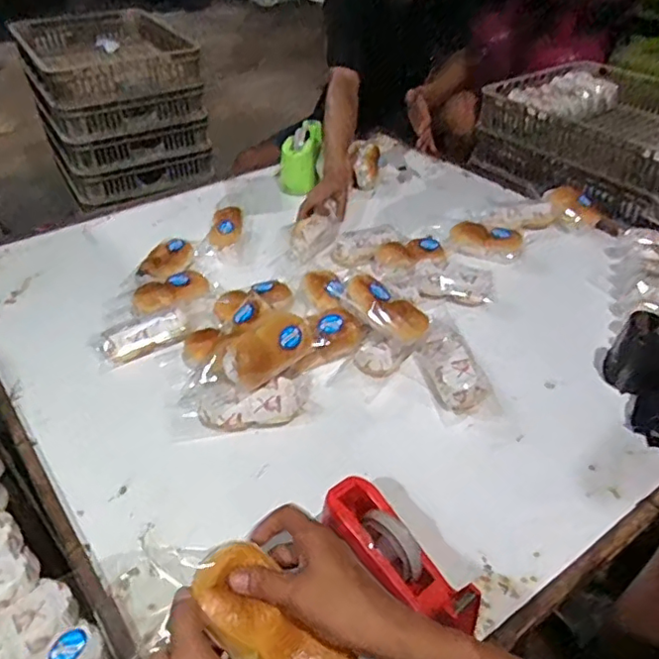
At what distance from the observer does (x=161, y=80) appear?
5.134ft

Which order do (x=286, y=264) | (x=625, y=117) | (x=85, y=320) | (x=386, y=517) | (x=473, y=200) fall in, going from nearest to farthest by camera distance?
1. (x=386, y=517)
2. (x=85, y=320)
3. (x=286, y=264)
4. (x=473, y=200)
5. (x=625, y=117)

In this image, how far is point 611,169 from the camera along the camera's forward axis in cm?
127.3

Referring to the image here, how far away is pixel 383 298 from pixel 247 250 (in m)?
0.41

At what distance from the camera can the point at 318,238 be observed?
46.70 inches

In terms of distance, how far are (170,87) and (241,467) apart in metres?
1.18

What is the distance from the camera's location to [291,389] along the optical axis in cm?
83.6

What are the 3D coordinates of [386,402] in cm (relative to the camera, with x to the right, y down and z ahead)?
(8.6, 11.2, 86.8)

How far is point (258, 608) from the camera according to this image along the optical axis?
0.41 m

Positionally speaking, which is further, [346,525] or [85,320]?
[85,320]

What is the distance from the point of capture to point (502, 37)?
78.92 inches

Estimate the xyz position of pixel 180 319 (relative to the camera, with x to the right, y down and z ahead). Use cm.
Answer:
(-25.1, -1.5, 97.1)

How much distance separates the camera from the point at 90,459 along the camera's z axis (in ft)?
2.58

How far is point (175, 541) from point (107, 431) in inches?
9.16

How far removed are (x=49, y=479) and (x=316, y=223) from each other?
2.282 ft

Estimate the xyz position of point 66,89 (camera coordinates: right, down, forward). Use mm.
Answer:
(-649, -585, 1478)

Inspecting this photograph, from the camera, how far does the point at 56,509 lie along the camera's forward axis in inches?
27.76

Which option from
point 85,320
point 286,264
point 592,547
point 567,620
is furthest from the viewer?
point 286,264

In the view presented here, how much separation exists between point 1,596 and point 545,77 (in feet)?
5.22

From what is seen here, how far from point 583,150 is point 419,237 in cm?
43.2

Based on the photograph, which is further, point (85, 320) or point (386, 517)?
point (85, 320)

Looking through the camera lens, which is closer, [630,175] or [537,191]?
[630,175]

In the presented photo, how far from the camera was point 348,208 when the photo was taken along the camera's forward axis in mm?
1244
